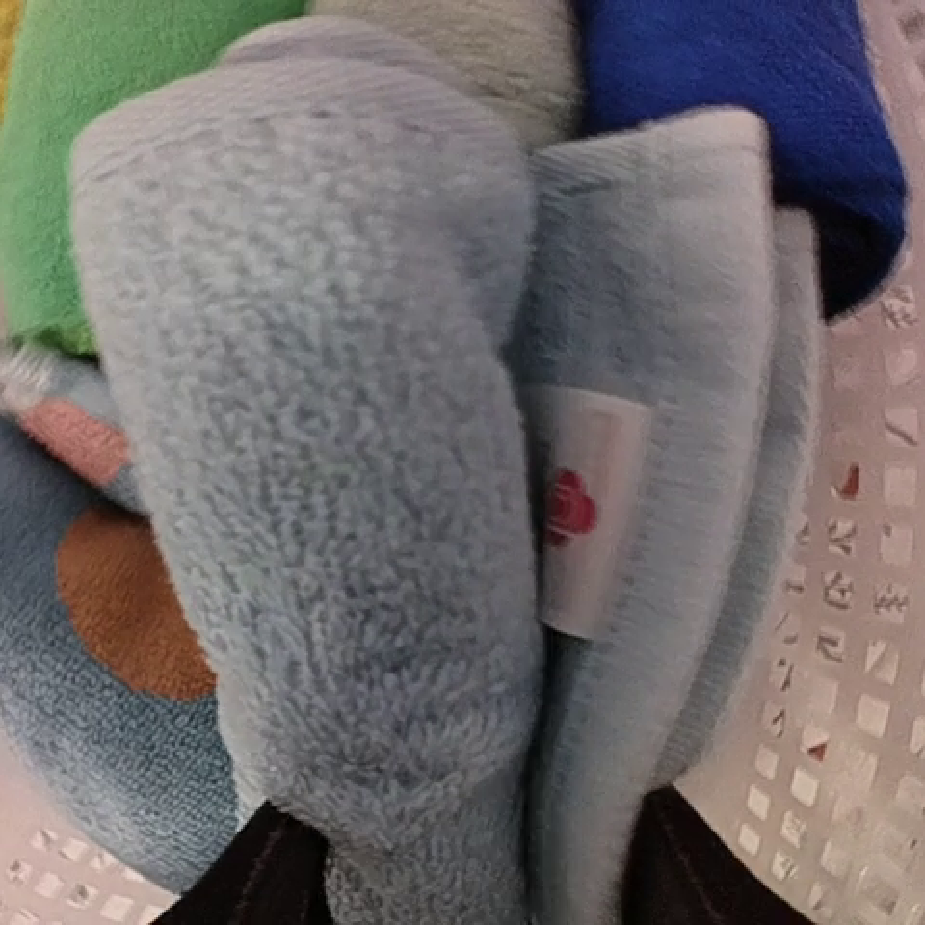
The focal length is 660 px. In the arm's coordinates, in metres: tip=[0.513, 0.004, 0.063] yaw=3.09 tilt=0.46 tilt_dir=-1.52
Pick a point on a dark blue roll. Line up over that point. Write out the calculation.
Dark blue roll: pixel (787, 58)
Spot straight below the gripper: (470, 793)
Error right in the picture: about 0.047 m
Error up in the picture: about 0.105 m
Picture right, in the arm's axes = (cos(yaw), sin(yaw)) = (cos(3.09), sin(3.09)) = (-0.999, 0.052)
Picture up, in the arm's axes = (-sin(yaw), cos(yaw)) = (-0.052, -0.999)
Move = error right * picture right + error up * picture up = 0.047 * (-0.999, 0.052) + 0.105 * (-0.052, -0.999) = (-0.052, -0.102) m
New position = tip + move = (0.513, 0.004) + (-0.052, -0.102) = (0.461, -0.098) m
Length of the move = sqrt((-0.052)^2 + (-0.102)^2) = 0.114 m
Lined up before the move (within 0.02 m)? 0.114 >= 0.02, so no
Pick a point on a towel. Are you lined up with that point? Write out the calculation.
Towel: pixel (87, 56)
Spot straight below the gripper: (470, 793)
Error right in the picture: about -0.061 m
Error up in the picture: about 0.121 m
Picture right, in the arm's axes = (cos(yaw), sin(yaw)) = (cos(3.09), sin(3.09)) = (-0.999, 0.052)
Picture up, in the arm's axes = (-sin(yaw), cos(yaw)) = (-0.052, -0.999)
Move = error right * picture right + error up * picture up = -0.061 * (-0.999, 0.052) + 0.121 * (-0.052, -0.999) = (0.055, -0.124) m
New position = tip + move = (0.513, 0.004) + (0.055, -0.124) = (0.568, -0.120) m
Length of the move = sqrt(0.055^2 + (-0.124)^2) = 0.136 m
Lined up (within 0.02 m)? 0.136 >= 0.02, so no
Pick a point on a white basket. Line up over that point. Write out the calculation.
White basket: pixel (889, 771)
Spot straight below the gripper: (470, 793)
Error right in the picture: about 0.073 m
Error up in the picture: about -0.004 m
Picture right, in the arm's axes = (cos(yaw), sin(yaw)) = (cos(3.09), sin(3.09)) = (-0.999, 0.052)
Picture up, in the arm's axes = (-sin(yaw), cos(yaw)) = (-0.052, -0.999)
Move = error right * picture right + error up * picture up = 0.073 * (-0.999, 0.052) + (-0.004) * (-0.052, -0.999) = (-0.073, 0.008) m
New position = tip + move = (0.513, 0.004) + (-0.073, 0.008) = (0.440, 0.012) m
Length of the move = sqrt((-0.073)^2 + 0.008^2) = 0.073 m
Lined up before the move (within 0.02 m)? 0.073 >= 0.02, so no
